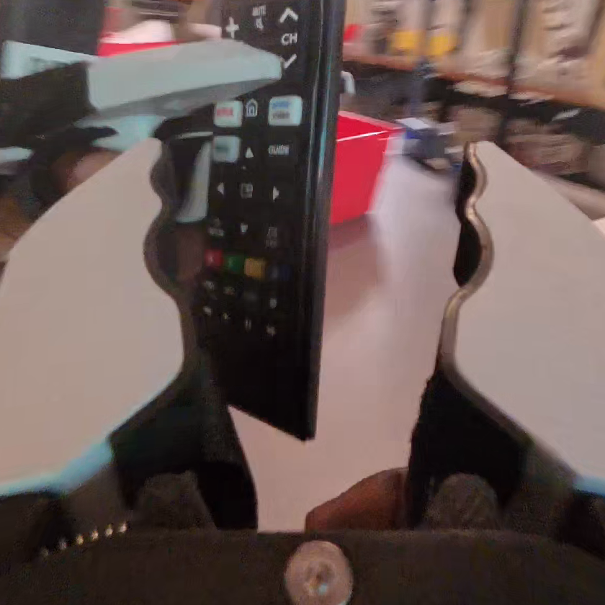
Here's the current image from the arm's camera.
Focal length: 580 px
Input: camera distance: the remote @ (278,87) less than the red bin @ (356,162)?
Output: Yes.
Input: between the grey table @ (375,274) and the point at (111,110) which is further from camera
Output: The grey table @ (375,274).
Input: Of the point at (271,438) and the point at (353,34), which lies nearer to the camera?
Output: The point at (271,438).
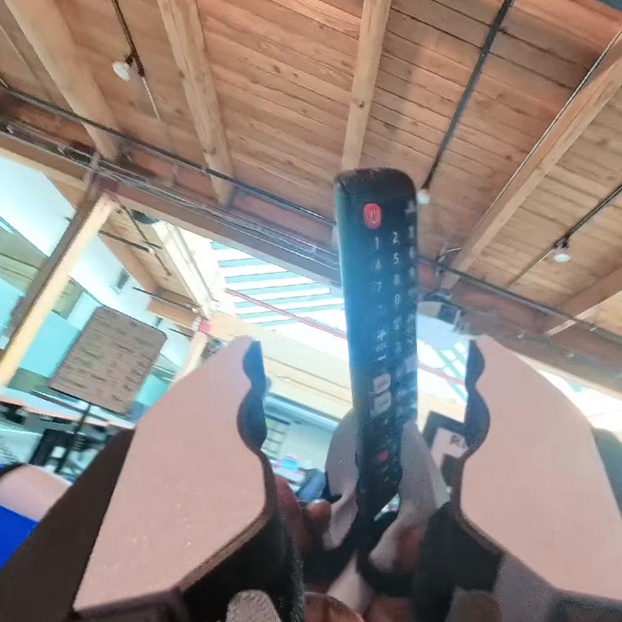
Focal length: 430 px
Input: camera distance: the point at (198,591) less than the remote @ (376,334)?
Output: Yes.
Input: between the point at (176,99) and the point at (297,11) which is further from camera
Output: The point at (176,99).
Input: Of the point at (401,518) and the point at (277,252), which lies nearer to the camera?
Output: The point at (401,518).
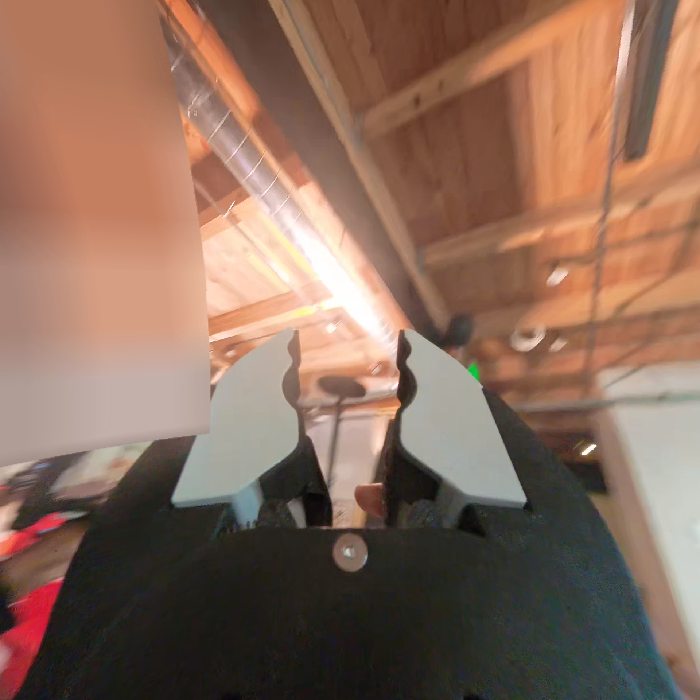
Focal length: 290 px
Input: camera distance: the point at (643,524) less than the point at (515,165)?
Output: No.
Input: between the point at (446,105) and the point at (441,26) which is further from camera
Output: The point at (446,105).
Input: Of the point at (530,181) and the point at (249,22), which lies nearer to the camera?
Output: The point at (249,22).
